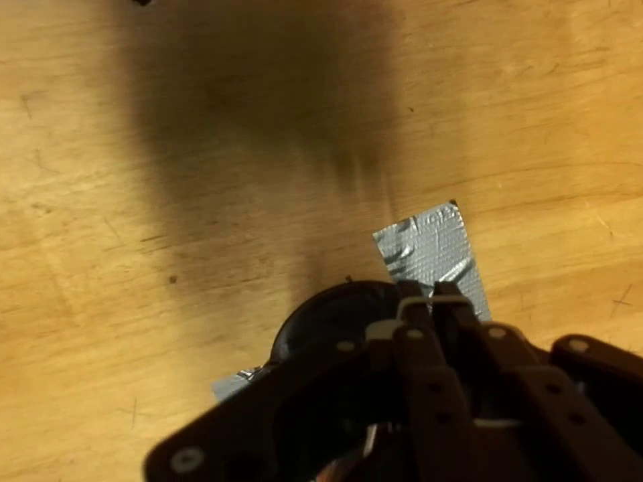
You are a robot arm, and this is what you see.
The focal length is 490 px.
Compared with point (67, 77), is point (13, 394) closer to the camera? no
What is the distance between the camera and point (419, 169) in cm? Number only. 25.3
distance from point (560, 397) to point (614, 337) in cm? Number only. 25.7
